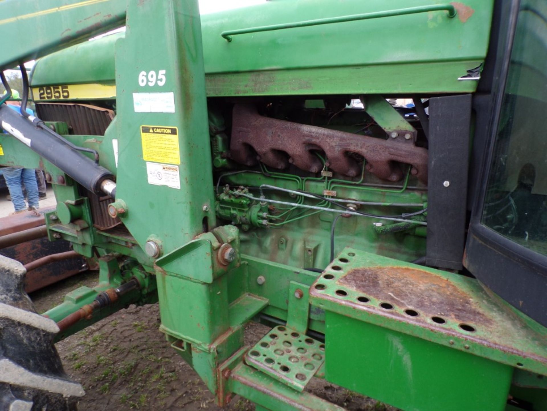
how far away is the white instruction sticker at (153, 102) from the rusty metal beam at (310, 138)
Use meters. Round it.
about 0.6 m
0.1 m wide hole, the tractor step platform at (287, 356) pass or not
Answer yes or no.
no
Tell me the actual length of the rusty metal beam at (310, 138). Use meters. Round it.
about 0.7 m
